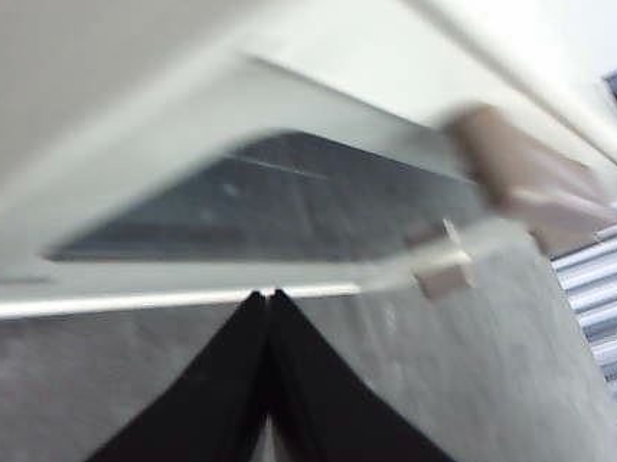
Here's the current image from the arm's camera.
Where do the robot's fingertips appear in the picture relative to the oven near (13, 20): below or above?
The robot's fingertips appear below the oven near (13, 20) in the picture.
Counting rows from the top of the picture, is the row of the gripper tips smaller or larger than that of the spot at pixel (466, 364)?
The row number is smaller for the gripper tips.
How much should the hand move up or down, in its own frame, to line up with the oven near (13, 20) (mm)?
Should be 49 mm up.
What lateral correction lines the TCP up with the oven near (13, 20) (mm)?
About 52 mm to the left.
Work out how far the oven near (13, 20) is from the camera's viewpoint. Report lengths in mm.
The camera is 131 mm from the oven near (13, 20).
